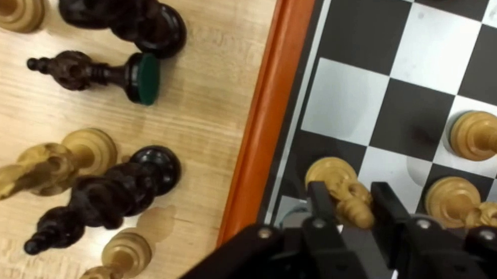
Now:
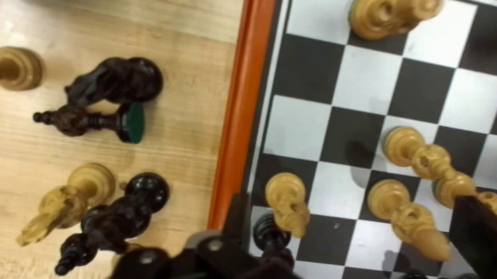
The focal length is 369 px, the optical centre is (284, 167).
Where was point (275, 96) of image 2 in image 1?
[321, 60]
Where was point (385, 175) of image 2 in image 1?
[449, 171]
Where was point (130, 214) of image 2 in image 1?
[129, 183]
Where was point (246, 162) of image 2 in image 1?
[279, 139]
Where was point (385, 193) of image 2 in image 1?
[450, 193]
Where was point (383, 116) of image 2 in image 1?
[452, 96]
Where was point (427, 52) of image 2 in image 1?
out of view
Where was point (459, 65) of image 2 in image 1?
out of view
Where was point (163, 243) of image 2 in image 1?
[168, 236]
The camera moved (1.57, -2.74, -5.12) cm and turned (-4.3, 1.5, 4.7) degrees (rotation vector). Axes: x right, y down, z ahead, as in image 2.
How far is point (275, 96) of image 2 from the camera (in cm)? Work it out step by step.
Same point in image 1: (321, 60)
Lens distortion: small
Corrected for the turn = (321, 60) rotated by (4.3, -1.5, -4.7) degrees = (302, 27)
Shift in y = 27 - 96 = -69 px
Pixels from centre = 27 - 167 = -140 px
Depth = (focal length × move down - pixels from centre × move ahead) / shift = (369 × (-2.74) - (-140) × (-5.12)) / (-69) = (-1011.06 - 716.8) / (-69) = -1727.86 / (-69) = 25.0 cm
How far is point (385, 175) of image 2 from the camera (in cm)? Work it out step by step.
Same point in image 1: (449, 171)
Lens distortion: small
Corrected for the turn = (449, 171) rotated by (4.3, -1.5, -4.7) degrees = (437, 130)
Shift in x = 437 - 385 = 52 px
Pixels from centre = 437 - 284 = 153 px
Depth = (focal length × move right - pixels from centre × move ahead) / shift = (369 × 1.57 - 153 × (-5.12)) / 52 = (579.33 - (-783.36)) / 52 = 1362.69 / 52 = 26.2 cm
